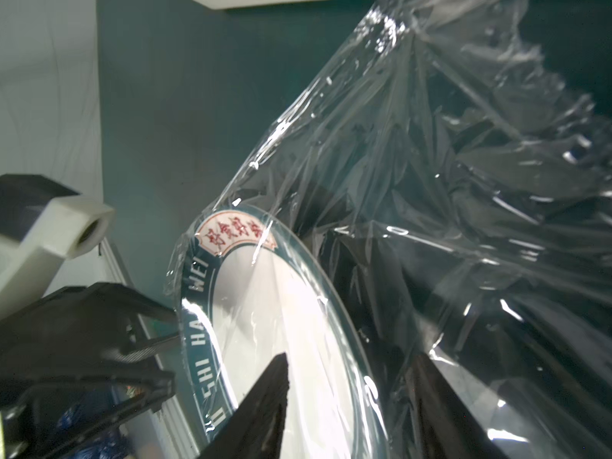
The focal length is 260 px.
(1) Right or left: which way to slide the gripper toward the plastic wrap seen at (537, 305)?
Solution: right
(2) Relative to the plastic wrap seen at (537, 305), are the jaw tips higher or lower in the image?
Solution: lower
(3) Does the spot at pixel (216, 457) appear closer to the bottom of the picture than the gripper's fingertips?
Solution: yes
